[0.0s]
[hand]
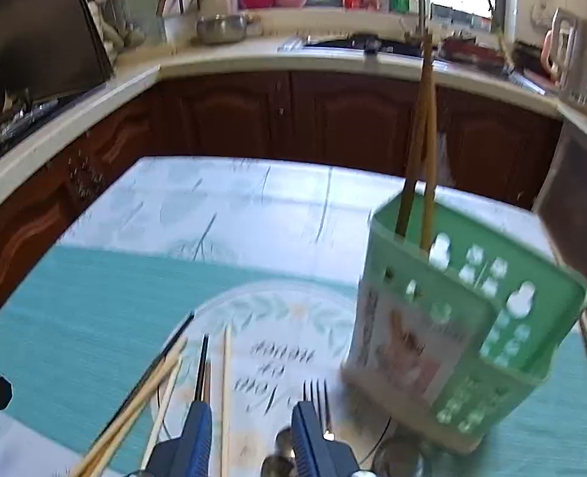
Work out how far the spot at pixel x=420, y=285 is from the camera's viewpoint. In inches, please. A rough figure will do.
7 inches
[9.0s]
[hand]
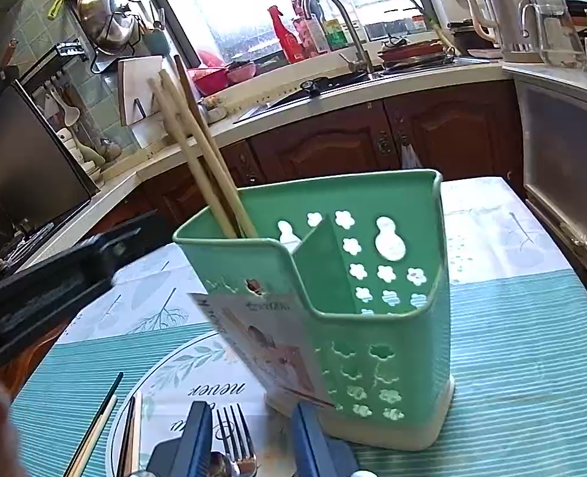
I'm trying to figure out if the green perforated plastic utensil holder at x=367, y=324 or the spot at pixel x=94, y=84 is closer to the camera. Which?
the green perforated plastic utensil holder at x=367, y=324
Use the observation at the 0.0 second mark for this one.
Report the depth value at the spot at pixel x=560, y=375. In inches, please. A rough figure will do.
10 inches
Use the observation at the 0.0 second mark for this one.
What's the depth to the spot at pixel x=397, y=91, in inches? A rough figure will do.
33 inches
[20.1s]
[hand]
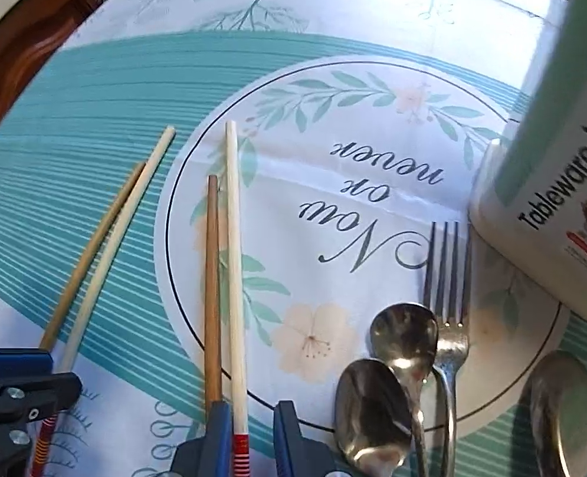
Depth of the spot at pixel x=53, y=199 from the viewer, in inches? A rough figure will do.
7 inches
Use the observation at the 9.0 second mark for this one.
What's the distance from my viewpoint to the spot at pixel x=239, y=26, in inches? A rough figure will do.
55 inches
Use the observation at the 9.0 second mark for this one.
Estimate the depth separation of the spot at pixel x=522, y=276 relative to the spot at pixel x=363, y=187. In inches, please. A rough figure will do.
4 inches
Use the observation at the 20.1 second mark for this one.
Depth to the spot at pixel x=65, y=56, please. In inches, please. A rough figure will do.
11 inches
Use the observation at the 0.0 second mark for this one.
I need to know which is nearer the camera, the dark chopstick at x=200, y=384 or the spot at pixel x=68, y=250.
the dark chopstick at x=200, y=384
